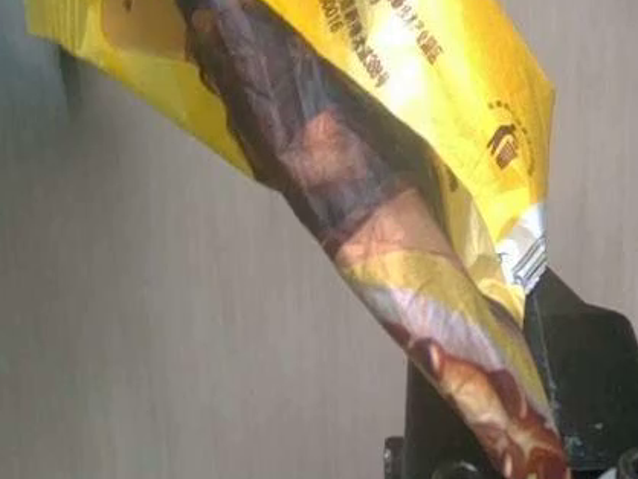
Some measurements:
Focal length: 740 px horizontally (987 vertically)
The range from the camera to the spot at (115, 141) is 32 cm.
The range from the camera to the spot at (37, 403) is 23 cm.
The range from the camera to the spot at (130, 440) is 22 cm.
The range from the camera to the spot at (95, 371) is 24 cm.
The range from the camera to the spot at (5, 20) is 36 cm.
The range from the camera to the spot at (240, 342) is 25 cm.
